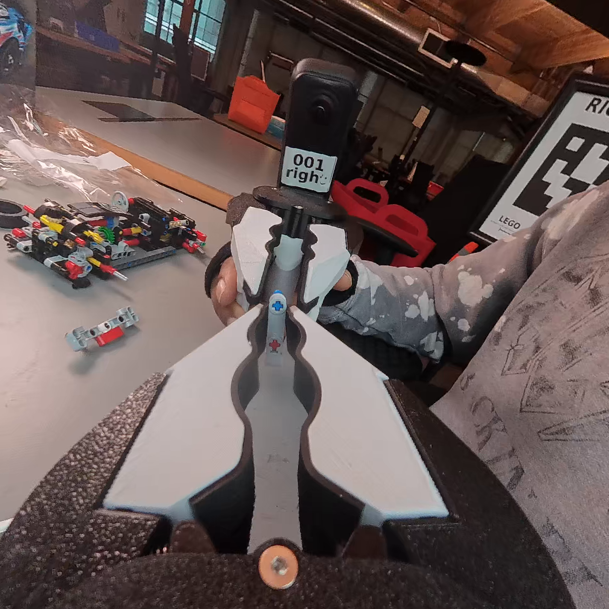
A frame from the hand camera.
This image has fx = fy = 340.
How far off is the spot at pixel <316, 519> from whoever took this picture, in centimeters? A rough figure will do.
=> about 7cm
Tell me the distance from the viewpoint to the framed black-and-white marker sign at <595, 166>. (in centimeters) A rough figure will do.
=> about 68cm
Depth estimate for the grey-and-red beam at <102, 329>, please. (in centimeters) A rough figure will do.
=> about 27cm
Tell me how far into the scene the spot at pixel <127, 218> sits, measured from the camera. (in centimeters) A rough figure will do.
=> about 41cm
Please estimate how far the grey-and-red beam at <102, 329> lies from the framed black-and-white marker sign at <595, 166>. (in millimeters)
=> about 822mm
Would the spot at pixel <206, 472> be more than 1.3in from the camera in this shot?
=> yes
